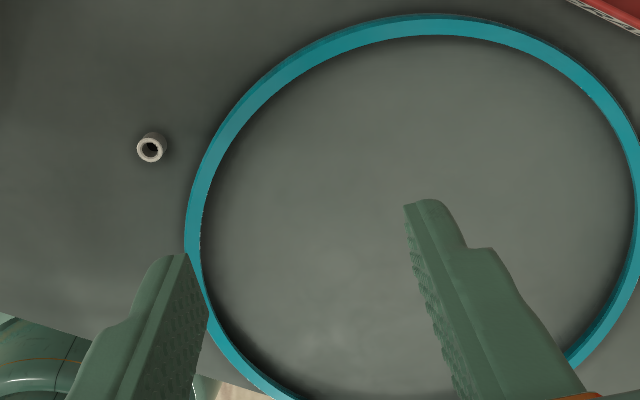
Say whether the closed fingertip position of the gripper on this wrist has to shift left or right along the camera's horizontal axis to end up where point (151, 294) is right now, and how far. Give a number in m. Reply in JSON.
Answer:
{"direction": "left", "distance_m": 0.034}

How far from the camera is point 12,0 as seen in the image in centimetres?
29.6

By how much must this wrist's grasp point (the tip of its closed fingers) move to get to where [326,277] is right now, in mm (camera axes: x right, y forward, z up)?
(9, 214, -33)

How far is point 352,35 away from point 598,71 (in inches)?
5.52

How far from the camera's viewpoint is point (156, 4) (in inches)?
11.77

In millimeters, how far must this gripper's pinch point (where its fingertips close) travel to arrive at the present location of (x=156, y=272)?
37

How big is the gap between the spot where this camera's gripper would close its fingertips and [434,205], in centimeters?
3.7

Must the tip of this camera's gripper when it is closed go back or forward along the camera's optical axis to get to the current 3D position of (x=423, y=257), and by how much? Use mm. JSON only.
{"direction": "back", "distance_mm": 31}

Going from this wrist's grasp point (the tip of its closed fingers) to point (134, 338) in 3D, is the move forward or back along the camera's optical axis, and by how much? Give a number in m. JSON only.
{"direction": "back", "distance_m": 0.036}

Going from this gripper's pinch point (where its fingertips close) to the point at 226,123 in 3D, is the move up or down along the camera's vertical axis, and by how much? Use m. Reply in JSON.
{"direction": "up", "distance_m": 0.057}

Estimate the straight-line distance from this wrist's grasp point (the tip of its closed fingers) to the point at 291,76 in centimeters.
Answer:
16.9

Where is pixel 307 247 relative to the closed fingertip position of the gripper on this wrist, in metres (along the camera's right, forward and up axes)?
(-0.003, 0.205, -0.013)

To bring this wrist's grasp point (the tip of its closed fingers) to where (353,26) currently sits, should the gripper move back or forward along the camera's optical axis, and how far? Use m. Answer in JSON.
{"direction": "forward", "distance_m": 0.150}

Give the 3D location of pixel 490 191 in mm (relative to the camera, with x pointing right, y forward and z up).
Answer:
(102, 345, 5)

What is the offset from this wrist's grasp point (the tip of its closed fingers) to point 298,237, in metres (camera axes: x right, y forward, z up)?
(-0.009, 0.202, -0.007)

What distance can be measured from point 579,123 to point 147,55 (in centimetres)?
24.4

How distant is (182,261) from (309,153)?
0.195 m

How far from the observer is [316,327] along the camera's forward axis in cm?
38.0

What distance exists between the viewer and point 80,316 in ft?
1.221

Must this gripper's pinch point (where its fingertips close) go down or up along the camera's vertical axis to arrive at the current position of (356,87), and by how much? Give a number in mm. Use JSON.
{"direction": "up", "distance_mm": 78}
